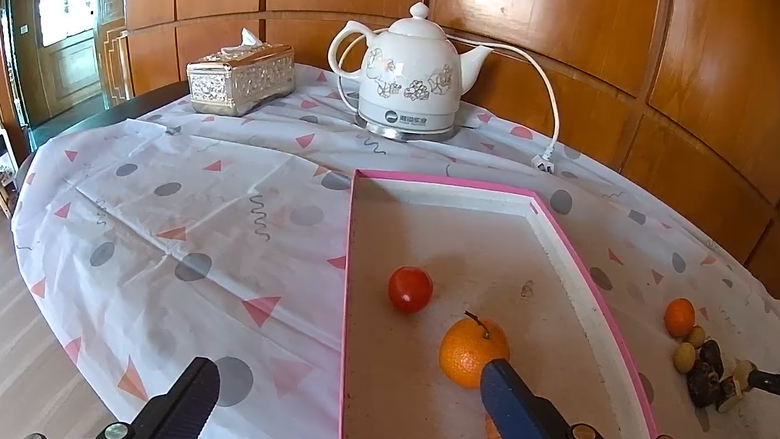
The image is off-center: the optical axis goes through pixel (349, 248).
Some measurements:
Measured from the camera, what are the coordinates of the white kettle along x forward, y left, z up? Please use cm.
(38.1, -8.3, 23.8)
